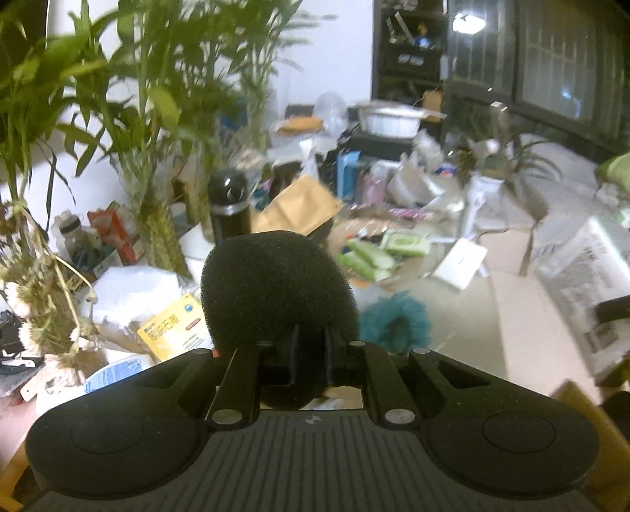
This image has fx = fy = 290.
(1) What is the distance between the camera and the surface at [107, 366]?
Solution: 33.6 centimeters.
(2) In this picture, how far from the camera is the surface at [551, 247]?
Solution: 111.1 centimeters.
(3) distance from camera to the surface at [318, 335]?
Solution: 13.2 centimeters.
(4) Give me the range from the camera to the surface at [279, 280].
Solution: 14.0 centimeters.
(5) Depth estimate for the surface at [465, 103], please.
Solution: 164.7 centimeters.
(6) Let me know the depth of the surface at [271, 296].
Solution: 14.0 centimeters.
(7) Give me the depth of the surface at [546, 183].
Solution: 130.9 centimeters.
